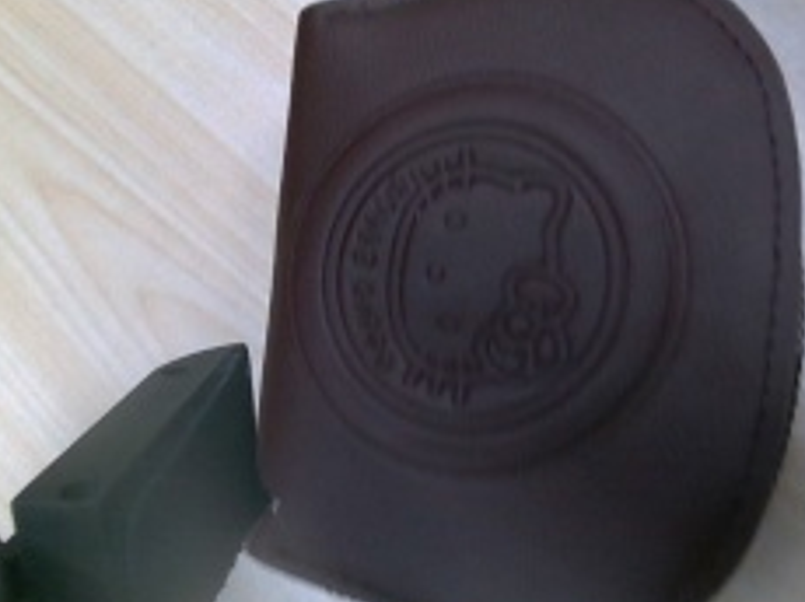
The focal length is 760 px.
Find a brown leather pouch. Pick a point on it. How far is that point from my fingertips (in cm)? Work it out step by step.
Where the fingertips would meet: at (531, 383), depth ≈ 11.2 cm
Brown leather pouch: at (537, 337), depth ≈ 11.3 cm
Ahead = object depth − fingertip depth = 11.3 − 11.2 = 0.1 cm
Right of the fingertips ≈ 0.1 cm
Down from the fingertips ≈ -0.7 cm
Straight-line distance = √(ahead² + right² + down²) = √(0.1² + 0.1² + (-0.7)²) = 0.7 cm
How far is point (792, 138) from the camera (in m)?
0.105
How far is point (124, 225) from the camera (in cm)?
17.0
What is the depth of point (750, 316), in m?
0.105
